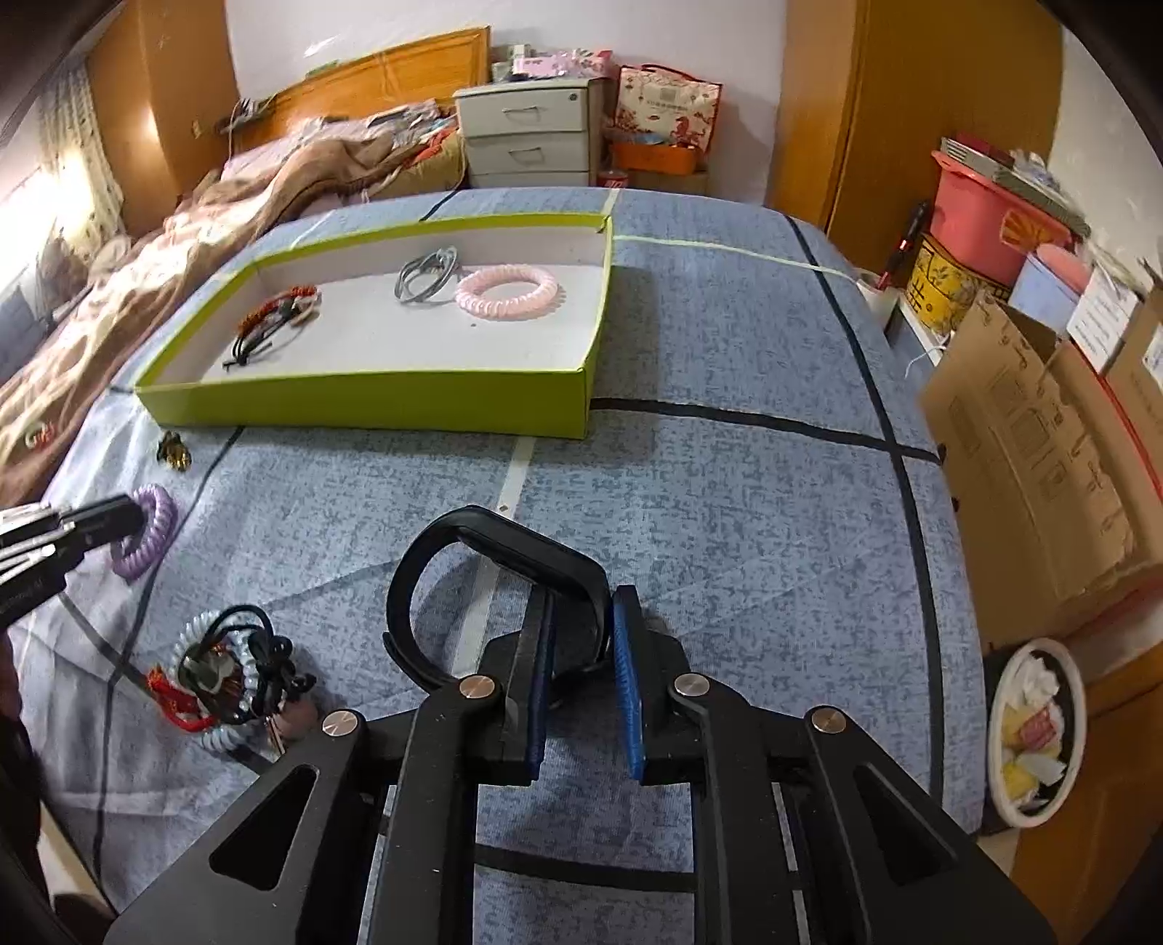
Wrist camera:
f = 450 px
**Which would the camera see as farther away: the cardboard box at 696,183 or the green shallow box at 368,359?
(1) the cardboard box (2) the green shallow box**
(1) the cardboard box

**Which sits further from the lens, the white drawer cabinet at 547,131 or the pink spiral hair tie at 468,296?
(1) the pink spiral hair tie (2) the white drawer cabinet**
(2) the white drawer cabinet

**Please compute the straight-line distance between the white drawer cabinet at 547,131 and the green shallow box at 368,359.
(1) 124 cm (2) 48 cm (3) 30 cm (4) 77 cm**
(1) 124 cm

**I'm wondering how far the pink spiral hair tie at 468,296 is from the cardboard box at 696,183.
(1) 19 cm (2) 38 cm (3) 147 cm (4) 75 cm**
(3) 147 cm

